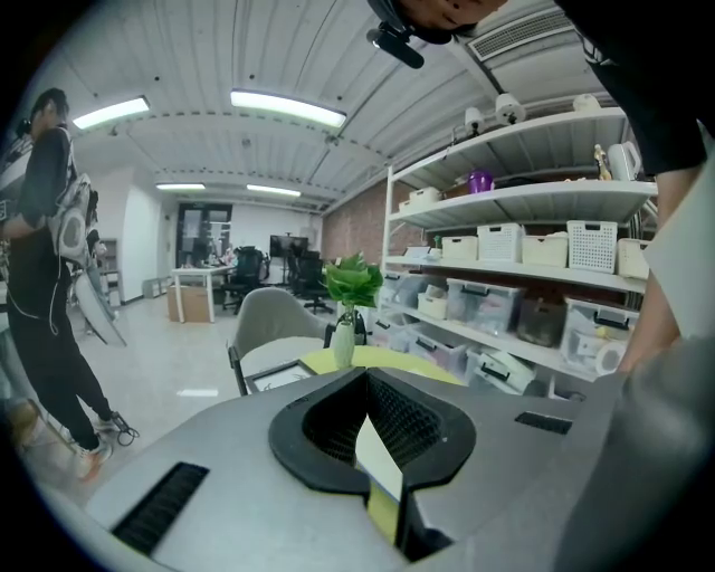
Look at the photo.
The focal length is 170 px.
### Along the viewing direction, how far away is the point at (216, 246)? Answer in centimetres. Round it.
276 cm

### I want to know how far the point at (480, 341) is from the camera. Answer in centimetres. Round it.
85 cm

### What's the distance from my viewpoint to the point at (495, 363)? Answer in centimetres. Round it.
76 cm

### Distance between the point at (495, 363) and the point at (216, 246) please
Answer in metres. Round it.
4.40 m

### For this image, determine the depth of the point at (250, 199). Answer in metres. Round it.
4.13 m

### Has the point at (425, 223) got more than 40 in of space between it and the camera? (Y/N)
Y

